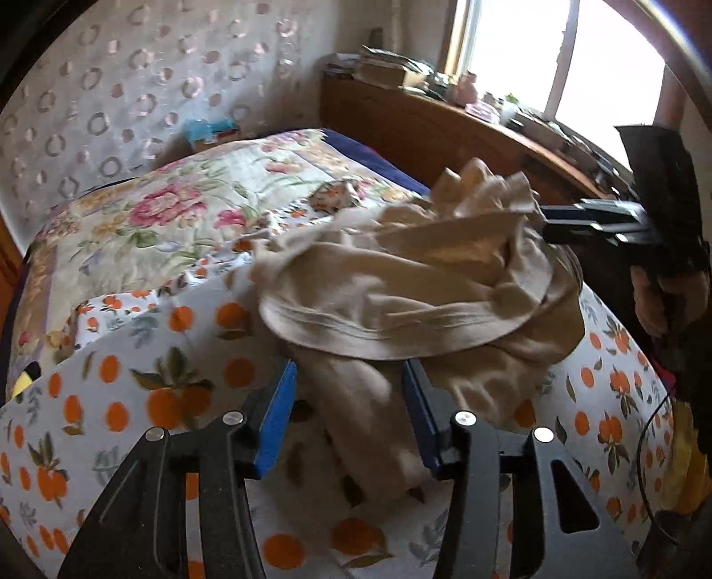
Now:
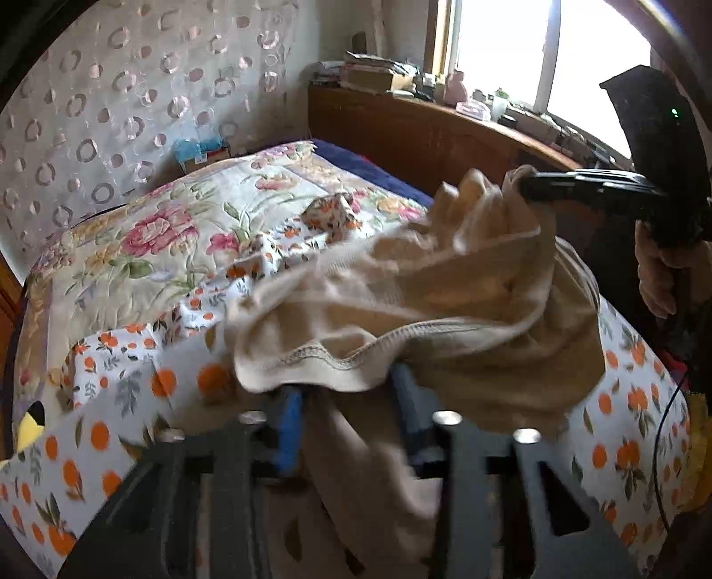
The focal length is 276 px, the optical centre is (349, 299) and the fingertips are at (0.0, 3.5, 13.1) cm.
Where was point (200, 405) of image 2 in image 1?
[216, 337]
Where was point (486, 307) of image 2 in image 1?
[481, 270]
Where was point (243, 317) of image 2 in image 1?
[273, 256]
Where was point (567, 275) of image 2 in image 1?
[555, 260]
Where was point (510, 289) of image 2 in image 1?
[503, 257]
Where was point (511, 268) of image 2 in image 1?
[504, 236]
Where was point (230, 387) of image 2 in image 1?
[246, 325]
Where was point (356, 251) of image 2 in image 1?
[369, 213]
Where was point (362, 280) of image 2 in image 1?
[372, 237]
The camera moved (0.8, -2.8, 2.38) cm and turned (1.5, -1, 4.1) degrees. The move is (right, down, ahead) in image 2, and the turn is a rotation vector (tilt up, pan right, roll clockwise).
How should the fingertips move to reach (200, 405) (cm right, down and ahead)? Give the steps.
In image 1: (216, 337)
Lens distortion: too large to triangulate
Depth ≈ 13.7 cm
Right of the camera ≈ -8.8 cm
Down from the camera ≈ 6.2 cm
Offset = (right, down, depth) − fingertips = (-8.8, 6.2, 13.7) − (0.0, 3.5, 13.1) = (-8.8, 2.7, 0.6) cm
If I closed now, would that point be between the fingertips? no
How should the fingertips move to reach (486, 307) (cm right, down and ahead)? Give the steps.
In image 1: (481, 270)
Lens distortion: too large to triangulate
Depth ≈ 13.8 cm
Right of the camera ≈ 7.5 cm
Down from the camera ≈ 0.4 cm
Offset = (right, down, depth) − fingertips = (7.5, 0.4, 13.8) − (0.0, 3.5, 13.1) = (7.5, -3.1, 0.7) cm
If I closed now, would that point be between the fingertips? no
